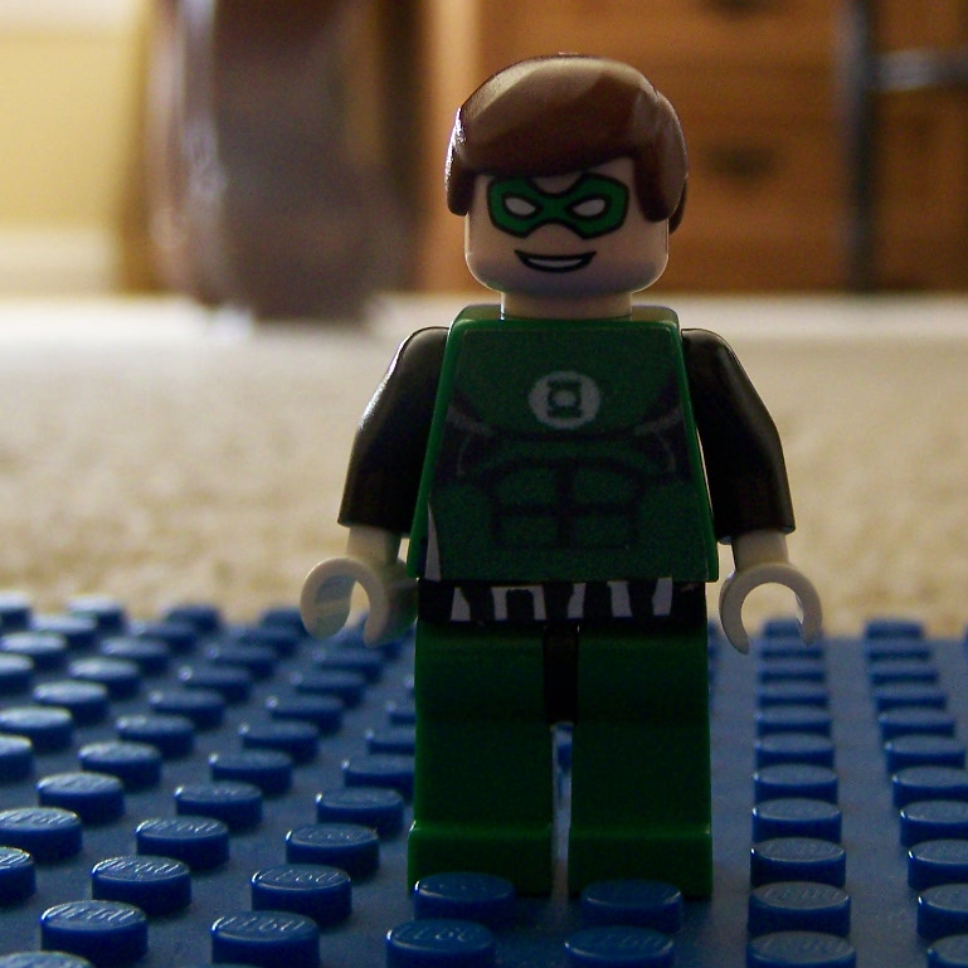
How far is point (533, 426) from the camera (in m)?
0.108
